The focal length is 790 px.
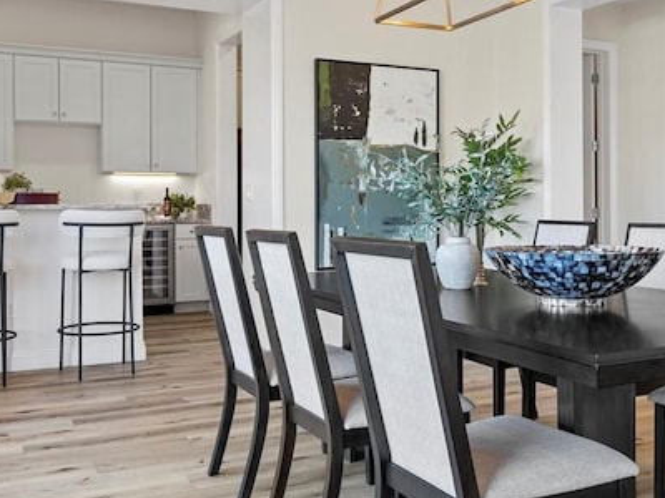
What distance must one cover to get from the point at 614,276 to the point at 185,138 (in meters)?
6.32

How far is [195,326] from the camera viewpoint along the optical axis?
6672 mm

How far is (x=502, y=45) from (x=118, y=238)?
3.05 metres

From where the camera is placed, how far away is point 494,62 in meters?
5.85

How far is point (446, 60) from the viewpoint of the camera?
572 centimetres

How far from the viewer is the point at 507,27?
5.69 m

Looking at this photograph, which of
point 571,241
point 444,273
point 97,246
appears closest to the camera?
point 444,273

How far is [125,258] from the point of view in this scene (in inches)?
190

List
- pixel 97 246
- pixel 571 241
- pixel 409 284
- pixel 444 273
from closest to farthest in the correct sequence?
pixel 409 284, pixel 444 273, pixel 571 241, pixel 97 246

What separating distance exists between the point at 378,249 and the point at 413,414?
1.18 ft

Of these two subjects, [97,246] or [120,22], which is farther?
[120,22]

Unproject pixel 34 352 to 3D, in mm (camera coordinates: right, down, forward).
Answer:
(-1768, 613, 4898)

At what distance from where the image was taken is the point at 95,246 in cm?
489

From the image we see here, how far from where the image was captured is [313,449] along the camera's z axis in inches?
129

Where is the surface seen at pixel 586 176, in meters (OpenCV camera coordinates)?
(2.24, -0.64, 6.86)

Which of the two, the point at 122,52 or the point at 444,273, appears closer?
the point at 444,273

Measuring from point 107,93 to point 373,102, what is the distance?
3251mm

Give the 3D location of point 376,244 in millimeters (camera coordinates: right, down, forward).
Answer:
(90, -9, 1600)

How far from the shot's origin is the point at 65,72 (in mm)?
7462

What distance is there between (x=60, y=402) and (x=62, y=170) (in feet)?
13.6

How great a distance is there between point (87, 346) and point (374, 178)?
214cm

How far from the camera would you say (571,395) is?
1916mm

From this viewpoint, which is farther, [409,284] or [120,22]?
[120,22]
